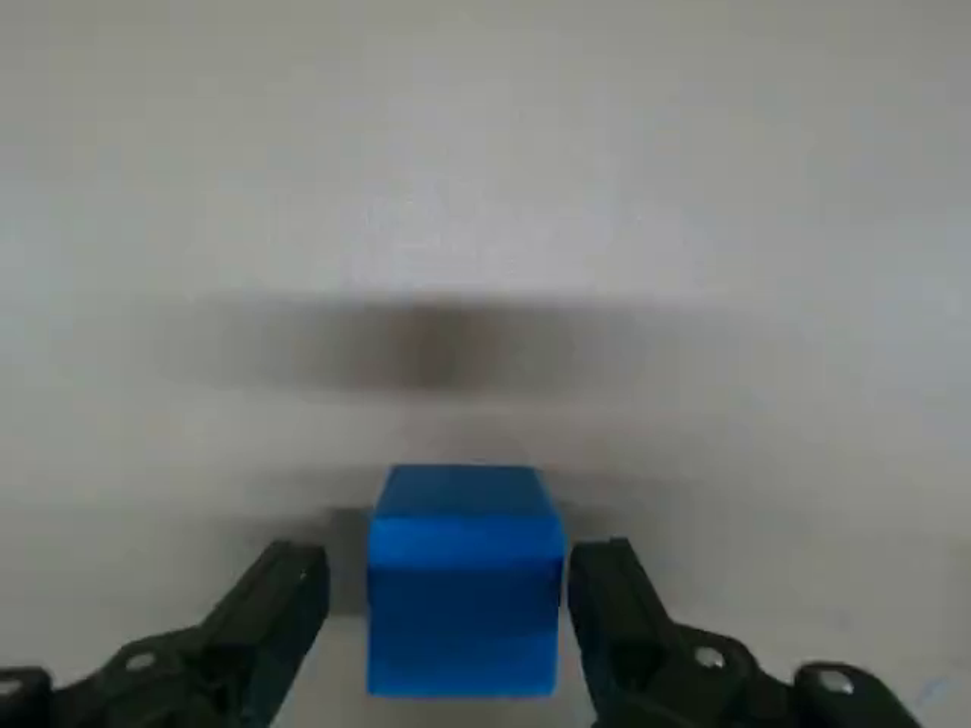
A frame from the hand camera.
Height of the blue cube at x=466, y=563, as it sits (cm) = 5
